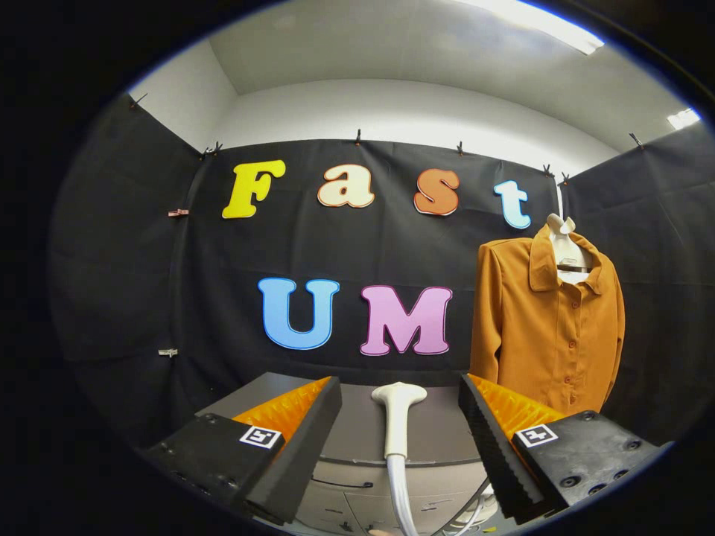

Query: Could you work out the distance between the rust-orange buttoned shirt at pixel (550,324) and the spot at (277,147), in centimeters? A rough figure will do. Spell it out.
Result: One hundred thirty centimetres.
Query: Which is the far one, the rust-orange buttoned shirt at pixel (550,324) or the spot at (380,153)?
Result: The spot at (380,153).
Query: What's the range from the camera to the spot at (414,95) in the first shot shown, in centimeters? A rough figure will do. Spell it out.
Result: One hundred twelve centimetres.
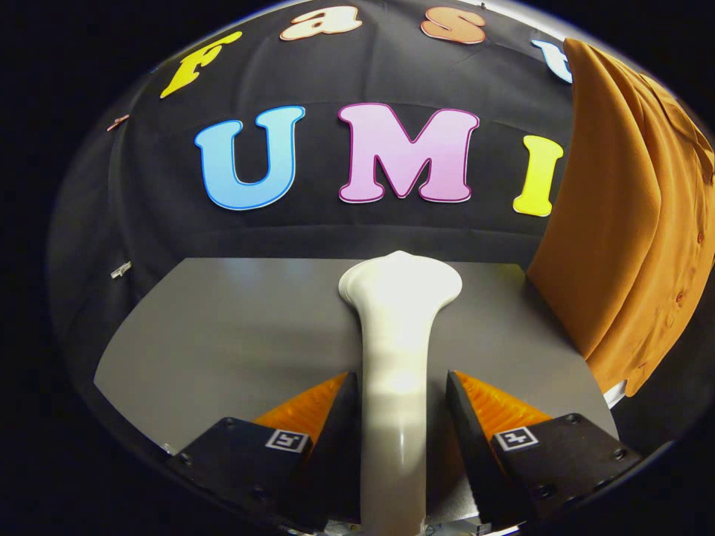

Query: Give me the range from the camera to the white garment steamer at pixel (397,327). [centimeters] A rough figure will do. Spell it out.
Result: Sixteen centimetres.
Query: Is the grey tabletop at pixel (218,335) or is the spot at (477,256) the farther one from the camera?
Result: The spot at (477,256).
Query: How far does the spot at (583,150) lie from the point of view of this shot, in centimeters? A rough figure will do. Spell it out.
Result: Eleven centimetres.
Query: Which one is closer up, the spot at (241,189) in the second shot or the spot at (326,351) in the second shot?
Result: The spot at (326,351) in the second shot.
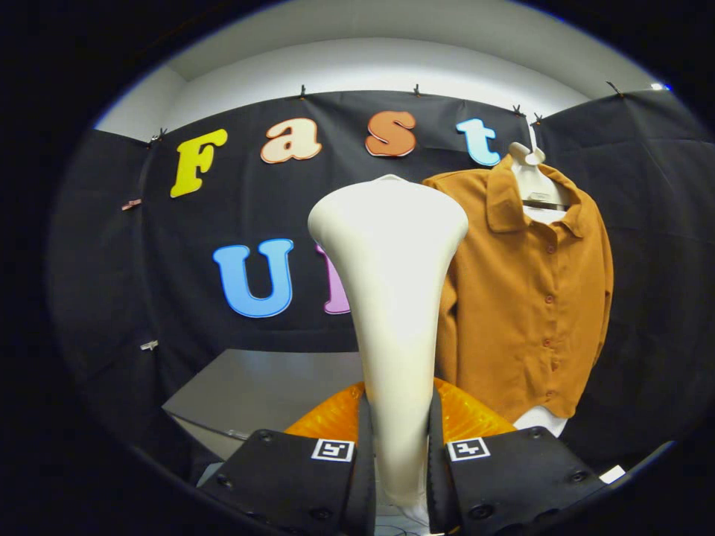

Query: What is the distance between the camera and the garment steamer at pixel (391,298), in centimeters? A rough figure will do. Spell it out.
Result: Ten centimetres.
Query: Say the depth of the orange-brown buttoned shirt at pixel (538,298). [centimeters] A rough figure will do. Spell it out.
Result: Thirty-three centimetres.
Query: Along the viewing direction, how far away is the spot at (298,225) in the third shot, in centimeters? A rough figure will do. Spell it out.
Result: Eighty-five centimetres.
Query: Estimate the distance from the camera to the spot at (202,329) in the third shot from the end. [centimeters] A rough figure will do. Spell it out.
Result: Ninety centimetres.
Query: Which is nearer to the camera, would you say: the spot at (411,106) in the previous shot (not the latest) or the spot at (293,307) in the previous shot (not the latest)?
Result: The spot at (293,307) in the previous shot (not the latest).
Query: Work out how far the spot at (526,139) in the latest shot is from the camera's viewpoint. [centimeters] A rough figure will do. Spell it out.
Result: Eighty-eight centimetres.
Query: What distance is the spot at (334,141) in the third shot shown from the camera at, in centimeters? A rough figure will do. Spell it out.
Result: Eighty-two centimetres.
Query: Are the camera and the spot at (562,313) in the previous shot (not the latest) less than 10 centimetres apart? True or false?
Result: False.
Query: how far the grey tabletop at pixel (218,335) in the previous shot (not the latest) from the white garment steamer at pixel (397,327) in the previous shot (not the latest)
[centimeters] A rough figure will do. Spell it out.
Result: Eighteen centimetres.
